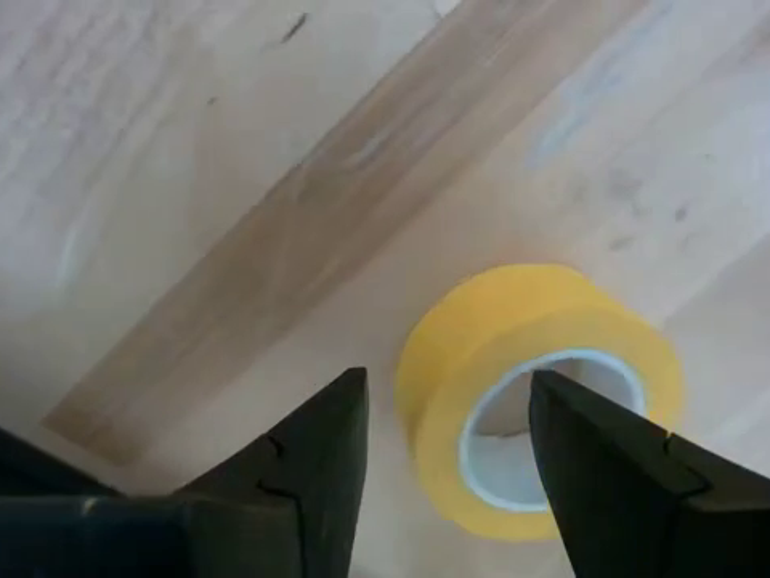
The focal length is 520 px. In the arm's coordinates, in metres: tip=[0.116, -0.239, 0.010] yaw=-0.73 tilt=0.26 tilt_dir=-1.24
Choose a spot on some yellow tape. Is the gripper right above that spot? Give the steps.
Yellow tape: at (488, 333)
Going straight down, the gripper lands at: (445, 385)
Offset right in the image ~ 0.009 m
Offset up in the image ~ 0.013 m
Image right, in the arm's axes = (cos(yaw), sin(yaw)) = (cos(-0.73), sin(-0.73)) = (0.745, -0.667)
Image up, in the arm's axes = (-sin(yaw), cos(yaw)) = (0.667, 0.745)
Move = offset right * image right + offset up * image up = 0.009 * (0.745, -0.667) + 0.013 * (0.667, 0.745) = (0.015, 0.004) m
Goal = tip + move = (0.116, -0.239) + (0.015, 0.004) = (0.131, -0.235) m
Distance to move = sqrt(0.015**2 + 0.004**2) = 0.016 m
Lined up (within 0.02 m)? 0.016 < 0.02, so yes
